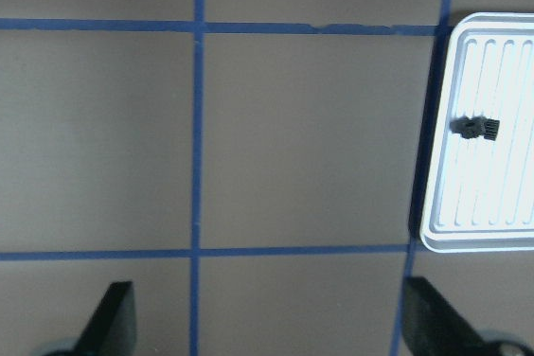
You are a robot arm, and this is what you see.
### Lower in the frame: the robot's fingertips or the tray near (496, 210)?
the robot's fingertips

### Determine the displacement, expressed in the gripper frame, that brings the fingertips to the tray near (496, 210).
right by 28.0 centimetres / down by 6.7 centimetres / forward by 32.4 centimetres

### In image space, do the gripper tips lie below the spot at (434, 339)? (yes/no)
no

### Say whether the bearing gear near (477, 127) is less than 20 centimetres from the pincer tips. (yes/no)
no

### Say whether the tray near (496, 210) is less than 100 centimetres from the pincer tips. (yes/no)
yes

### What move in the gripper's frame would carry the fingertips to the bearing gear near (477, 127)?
right by 23.6 centimetres / up by 2.9 centimetres / forward by 29.3 centimetres

